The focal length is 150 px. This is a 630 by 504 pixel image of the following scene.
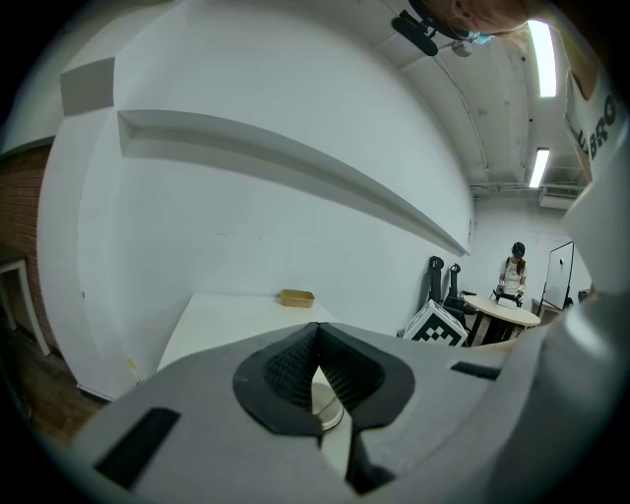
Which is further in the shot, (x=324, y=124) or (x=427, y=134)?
(x=427, y=134)

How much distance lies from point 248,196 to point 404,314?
6.172 feet

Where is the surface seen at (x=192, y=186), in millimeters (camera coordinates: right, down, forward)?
(-549, -286, 518)

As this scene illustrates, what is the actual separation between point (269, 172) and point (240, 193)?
17.7cm

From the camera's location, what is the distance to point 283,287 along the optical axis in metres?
0.784

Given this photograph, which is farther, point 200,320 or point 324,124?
point 324,124

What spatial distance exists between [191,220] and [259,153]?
0.453 meters

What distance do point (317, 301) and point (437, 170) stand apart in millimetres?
1874

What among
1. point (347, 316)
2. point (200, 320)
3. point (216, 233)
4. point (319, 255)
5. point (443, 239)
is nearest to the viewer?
point (200, 320)

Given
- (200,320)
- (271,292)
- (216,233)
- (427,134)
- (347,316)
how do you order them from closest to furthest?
1. (200,320)
2. (216,233)
3. (271,292)
4. (347,316)
5. (427,134)

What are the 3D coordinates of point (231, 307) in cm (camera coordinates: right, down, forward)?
(-35.3, 23.9, 55.2)

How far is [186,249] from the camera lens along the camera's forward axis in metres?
0.541

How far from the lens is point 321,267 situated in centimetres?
88.2

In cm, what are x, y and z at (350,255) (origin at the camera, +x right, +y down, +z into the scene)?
(23.4, 3.2, 98.2)

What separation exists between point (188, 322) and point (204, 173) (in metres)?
0.614

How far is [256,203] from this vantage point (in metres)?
0.668

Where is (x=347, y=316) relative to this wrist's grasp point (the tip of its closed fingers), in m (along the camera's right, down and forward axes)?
(0.231, 0.441, 0.939)

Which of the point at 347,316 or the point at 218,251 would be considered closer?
the point at 218,251

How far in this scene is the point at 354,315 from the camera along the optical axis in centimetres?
108.5

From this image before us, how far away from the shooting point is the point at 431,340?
5.74 inches

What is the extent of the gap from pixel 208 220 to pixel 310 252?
0.541 meters

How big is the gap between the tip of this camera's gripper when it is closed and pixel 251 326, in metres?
0.481

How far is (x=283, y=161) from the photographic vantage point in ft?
2.291

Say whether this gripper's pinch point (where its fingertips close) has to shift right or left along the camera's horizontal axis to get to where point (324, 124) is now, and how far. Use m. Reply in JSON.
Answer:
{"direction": "right", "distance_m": 0.033}

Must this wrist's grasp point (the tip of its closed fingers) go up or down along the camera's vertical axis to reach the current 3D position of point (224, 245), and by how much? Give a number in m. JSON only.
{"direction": "up", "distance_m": 0.077}

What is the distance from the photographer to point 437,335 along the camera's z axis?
0.474 feet

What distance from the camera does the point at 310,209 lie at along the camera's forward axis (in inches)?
31.66
